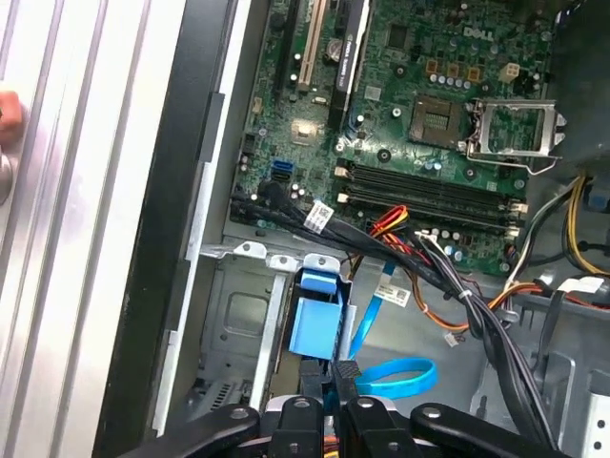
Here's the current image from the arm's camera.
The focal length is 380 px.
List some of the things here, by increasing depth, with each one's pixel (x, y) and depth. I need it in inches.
blue plastic drive caddy: [315, 331]; 7.0 in
black cable bundle: [520, 393]; 8.5 in
black memory slot: [485, 222]; 12.2 in
black memory slot: [398, 182]; 12.4 in
metal CPU socket bracket: [477, 148]; 12.5 in
black memory slot: [279, 78]; 12.6 in
green motherboard: [357, 108]; 12.8 in

